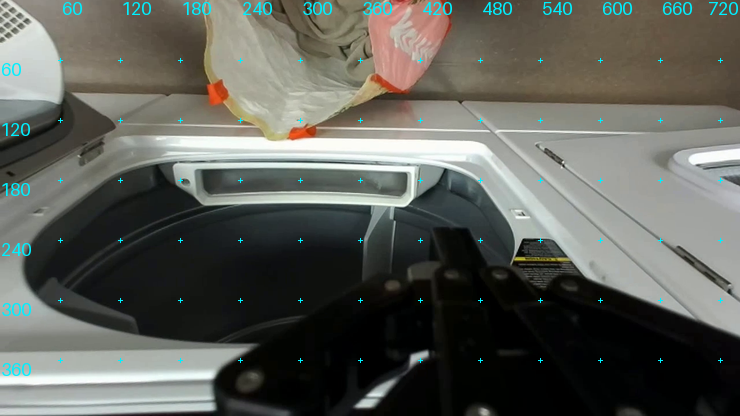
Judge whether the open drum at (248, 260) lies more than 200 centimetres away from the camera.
no
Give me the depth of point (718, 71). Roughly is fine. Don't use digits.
one hundred eight centimetres
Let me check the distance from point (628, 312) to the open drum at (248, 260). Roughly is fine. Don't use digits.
eighty-one centimetres
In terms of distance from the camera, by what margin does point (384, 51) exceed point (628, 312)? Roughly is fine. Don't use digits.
fifty-nine centimetres
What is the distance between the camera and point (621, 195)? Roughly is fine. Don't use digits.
fifty-four centimetres
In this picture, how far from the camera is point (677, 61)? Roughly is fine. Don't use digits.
one hundred seven centimetres
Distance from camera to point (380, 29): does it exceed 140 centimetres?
no
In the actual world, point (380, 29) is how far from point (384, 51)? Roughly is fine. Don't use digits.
four centimetres
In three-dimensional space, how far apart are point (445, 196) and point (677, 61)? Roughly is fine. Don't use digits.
seventy-eight centimetres
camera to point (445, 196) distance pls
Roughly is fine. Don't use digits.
seventy-six centimetres
